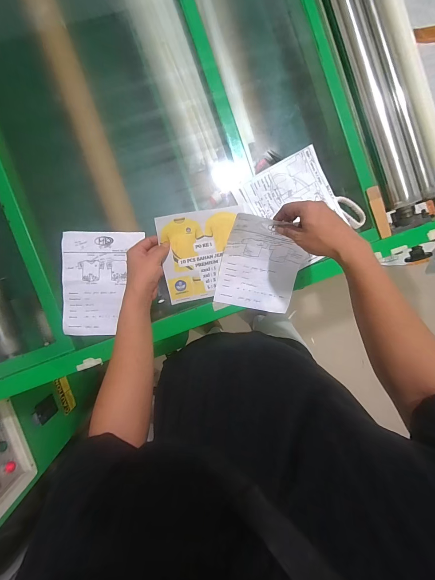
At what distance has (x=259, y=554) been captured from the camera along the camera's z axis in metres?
0.175

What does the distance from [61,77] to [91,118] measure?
0.138 meters

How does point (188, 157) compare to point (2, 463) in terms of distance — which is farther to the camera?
point (188, 157)

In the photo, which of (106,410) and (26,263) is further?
(26,263)

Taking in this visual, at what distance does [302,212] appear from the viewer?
435mm

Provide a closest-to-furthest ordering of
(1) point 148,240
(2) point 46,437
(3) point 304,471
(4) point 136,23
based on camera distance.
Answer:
(3) point 304,471 → (1) point 148,240 → (2) point 46,437 → (4) point 136,23

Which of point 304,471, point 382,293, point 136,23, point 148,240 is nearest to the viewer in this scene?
point 304,471

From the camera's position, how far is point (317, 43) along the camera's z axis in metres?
0.576

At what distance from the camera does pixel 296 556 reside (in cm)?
16.9

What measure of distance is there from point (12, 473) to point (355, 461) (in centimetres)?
78.8

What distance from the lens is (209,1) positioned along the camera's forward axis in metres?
0.857

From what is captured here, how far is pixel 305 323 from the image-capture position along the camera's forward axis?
1459 mm

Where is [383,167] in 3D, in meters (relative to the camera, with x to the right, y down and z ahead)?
(0.367, -0.271, 0.606)

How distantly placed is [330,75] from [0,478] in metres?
1.137

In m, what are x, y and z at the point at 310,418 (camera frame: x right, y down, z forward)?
(0.093, 0.129, 0.277)

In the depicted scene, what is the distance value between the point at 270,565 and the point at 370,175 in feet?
2.196

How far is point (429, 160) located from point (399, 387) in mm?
642

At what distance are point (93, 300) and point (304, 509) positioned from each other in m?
0.489

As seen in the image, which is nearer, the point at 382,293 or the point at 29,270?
the point at 382,293

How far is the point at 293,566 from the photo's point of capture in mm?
165

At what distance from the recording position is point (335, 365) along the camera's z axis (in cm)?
138.7

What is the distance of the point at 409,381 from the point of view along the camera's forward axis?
0.357m

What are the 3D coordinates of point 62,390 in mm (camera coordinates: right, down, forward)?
(-531, 345, 942)
